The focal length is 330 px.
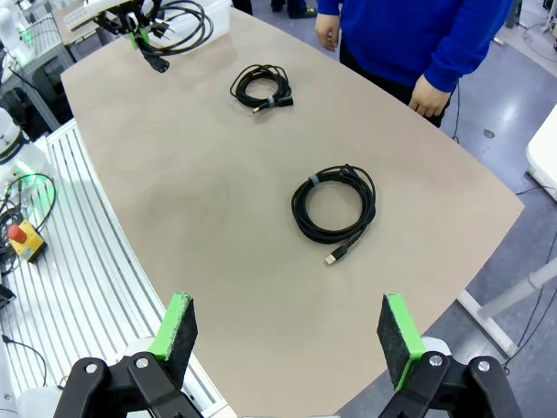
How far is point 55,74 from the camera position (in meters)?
2.26

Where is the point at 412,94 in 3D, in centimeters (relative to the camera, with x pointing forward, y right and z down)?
(82.3, 36.9, -31.6)

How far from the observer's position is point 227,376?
402 mm

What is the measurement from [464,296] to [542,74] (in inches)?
94.48

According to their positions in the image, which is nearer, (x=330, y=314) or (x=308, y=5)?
(x=330, y=314)

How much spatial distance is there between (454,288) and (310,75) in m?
0.54

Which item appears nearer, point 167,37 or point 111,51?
point 167,37

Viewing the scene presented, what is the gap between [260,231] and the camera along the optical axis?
0.52 metres

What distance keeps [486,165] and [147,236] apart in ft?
6.01

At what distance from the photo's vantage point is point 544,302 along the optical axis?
1.17 meters

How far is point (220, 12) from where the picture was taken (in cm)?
76.8

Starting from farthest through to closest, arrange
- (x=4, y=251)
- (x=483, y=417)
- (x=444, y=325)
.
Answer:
(x=444, y=325) → (x=4, y=251) → (x=483, y=417)

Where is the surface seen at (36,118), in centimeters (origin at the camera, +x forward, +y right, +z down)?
(201.5, -188.7, -71.8)

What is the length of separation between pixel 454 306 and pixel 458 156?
3.152ft

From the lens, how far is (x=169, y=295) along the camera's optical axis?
46.9 cm

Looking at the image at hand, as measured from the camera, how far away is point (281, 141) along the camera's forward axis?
612 millimetres

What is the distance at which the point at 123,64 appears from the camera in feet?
2.75

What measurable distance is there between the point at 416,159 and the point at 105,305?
2.262 feet

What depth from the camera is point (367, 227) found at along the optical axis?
50.4 centimetres

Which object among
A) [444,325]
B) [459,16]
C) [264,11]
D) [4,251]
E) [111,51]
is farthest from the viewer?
[264,11]

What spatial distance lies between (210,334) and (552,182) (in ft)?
2.43

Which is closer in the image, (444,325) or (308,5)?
(444,325)

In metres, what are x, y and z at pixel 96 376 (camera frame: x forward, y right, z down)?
(0.077, -0.053, 0.048)
